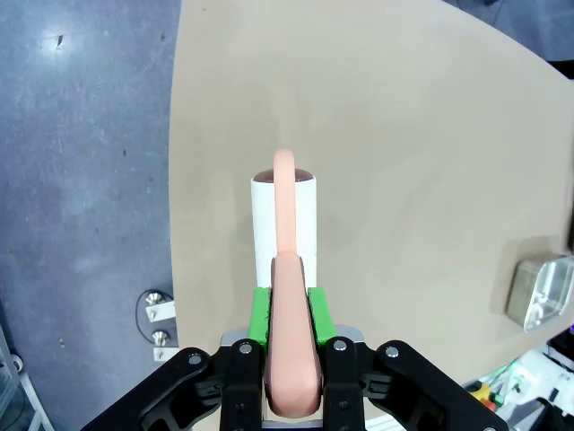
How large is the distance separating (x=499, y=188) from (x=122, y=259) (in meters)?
1.135

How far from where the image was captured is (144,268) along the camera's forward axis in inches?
43.24

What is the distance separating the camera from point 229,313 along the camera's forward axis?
1.063 ft

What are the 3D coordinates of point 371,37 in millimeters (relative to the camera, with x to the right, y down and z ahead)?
(93, -200, 308)

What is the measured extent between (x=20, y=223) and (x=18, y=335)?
508mm

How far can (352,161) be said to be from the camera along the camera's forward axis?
32.9cm

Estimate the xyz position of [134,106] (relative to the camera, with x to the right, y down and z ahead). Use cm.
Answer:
(-51.1, -38.7, 97.3)

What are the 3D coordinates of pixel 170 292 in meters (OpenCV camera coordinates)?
(-0.431, 0.266, 1.144)

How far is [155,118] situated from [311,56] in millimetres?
867

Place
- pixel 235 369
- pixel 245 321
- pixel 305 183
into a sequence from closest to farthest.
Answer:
pixel 235 369 < pixel 305 183 < pixel 245 321

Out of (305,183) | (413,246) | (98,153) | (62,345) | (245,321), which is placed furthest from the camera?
(62,345)

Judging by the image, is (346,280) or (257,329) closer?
(257,329)

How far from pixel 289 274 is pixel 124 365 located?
4.396 ft

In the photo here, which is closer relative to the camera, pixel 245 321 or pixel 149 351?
pixel 245 321

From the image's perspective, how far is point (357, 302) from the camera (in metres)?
0.367

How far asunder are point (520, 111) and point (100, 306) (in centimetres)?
136.6

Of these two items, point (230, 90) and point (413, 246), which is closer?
point (230, 90)

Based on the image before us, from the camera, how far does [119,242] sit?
3.455ft

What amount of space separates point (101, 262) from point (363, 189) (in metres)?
1.049

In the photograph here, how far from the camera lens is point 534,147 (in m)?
0.419

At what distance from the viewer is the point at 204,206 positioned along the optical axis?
29.7 cm

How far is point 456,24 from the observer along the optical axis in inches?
13.12

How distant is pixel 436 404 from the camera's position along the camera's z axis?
0.076m
